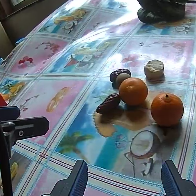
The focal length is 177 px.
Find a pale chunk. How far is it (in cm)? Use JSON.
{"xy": [154, 70], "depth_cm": 22.9}
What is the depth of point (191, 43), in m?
0.281
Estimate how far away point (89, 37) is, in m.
0.393
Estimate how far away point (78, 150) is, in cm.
19.0
